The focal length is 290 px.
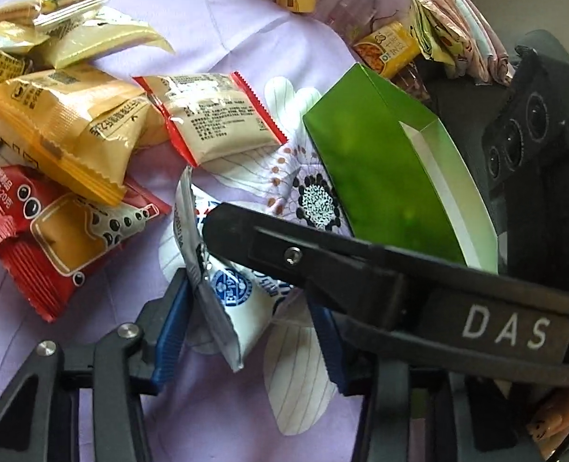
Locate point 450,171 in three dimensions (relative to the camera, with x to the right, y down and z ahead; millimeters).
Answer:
(213, -69, 318)

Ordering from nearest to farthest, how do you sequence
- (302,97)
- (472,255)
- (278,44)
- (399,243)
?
(399,243) < (302,97) < (278,44) < (472,255)

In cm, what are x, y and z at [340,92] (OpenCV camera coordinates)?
(4.5, -10.6, 20.2)

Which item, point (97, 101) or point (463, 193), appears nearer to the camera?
point (97, 101)

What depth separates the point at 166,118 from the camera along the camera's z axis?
0.14 metres

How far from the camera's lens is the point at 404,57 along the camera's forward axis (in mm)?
457

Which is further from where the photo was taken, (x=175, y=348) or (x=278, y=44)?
(x=278, y=44)

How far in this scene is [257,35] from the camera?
10.16 inches

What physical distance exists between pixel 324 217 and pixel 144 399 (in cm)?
15.8

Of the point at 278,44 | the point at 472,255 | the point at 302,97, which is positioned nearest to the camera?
the point at 302,97

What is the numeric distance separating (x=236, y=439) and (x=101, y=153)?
12.9 cm

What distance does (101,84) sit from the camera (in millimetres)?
97

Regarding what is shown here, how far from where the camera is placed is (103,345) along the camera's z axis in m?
0.07

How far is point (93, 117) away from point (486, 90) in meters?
0.91

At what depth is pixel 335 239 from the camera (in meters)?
0.07

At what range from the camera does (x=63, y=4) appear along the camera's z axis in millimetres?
74

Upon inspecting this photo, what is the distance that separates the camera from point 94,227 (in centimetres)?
8.5

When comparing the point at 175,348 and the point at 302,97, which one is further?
the point at 302,97

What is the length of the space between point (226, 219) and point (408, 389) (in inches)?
2.94

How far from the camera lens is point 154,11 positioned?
0.18m

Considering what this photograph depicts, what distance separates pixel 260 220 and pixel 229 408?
0.288 feet

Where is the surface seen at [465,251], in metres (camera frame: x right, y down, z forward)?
(0.229, 0.031, 0.313)
